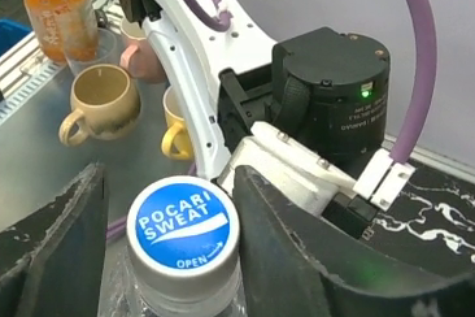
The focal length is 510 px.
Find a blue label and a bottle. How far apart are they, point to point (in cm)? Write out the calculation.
Blue label: at (183, 224), depth ≈ 12.8 cm
Bottle: at (56, 1), depth ≈ 79.9 cm
Gap across the image ≈ 26.7 cm
Depth gap = 79.9 - 12.8 = 67.1 cm
Total distance = sqrt(gap across the image^2 + depth gap^2) = sqrt(26.7^2 + 67.1^2) = 72.2 cm
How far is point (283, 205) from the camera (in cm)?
10.5
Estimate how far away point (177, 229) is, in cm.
12.8
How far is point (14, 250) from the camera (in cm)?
8.3
